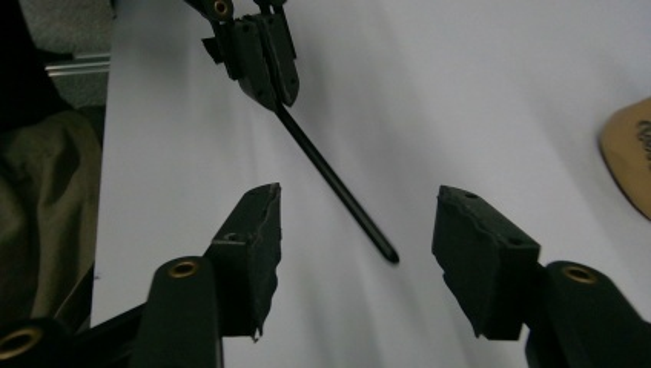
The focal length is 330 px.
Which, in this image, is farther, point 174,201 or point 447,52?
point 447,52

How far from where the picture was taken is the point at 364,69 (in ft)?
0.799

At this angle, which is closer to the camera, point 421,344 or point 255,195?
point 255,195

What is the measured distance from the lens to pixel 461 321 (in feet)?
0.548

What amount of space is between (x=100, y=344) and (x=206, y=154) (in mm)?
149

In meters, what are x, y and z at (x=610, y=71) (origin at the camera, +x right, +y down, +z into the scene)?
(0.225, -0.089, 0.262)

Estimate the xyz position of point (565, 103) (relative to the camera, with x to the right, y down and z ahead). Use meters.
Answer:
(0.176, -0.059, 0.242)

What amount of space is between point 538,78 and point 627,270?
14.5cm

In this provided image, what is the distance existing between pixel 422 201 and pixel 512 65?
0.148 metres

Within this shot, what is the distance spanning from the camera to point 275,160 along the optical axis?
0.665 feet

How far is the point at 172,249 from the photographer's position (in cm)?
17.3

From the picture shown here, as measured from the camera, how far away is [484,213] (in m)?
0.082

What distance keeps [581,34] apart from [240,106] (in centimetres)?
29.0

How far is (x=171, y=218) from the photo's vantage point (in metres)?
0.181

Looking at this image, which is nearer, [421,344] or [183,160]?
[421,344]

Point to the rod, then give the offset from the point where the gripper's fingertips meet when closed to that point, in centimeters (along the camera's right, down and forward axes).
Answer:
[338, 184], offset (-0.1, -0.6, 8.3)

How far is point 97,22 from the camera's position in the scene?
0.877 m

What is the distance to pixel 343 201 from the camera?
192 millimetres
